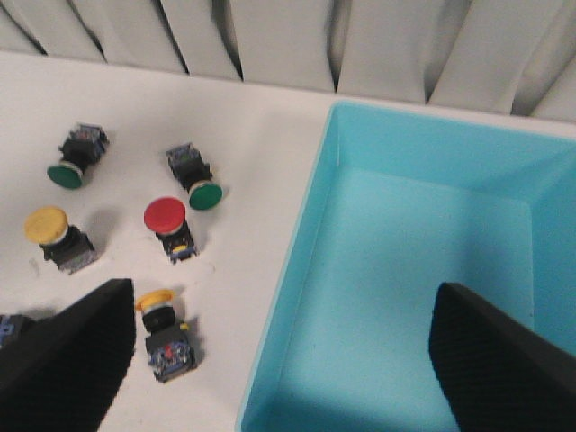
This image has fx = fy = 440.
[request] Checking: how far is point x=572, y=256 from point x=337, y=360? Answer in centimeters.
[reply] 22.2 cm.
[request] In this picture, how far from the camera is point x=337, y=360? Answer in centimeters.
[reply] 41.1 cm.
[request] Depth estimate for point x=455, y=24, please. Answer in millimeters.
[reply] 469 mm.
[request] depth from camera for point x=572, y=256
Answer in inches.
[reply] 15.0 in.
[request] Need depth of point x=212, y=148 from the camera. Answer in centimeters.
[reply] 55.1 cm.
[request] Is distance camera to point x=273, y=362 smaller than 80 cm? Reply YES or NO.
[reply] YES.
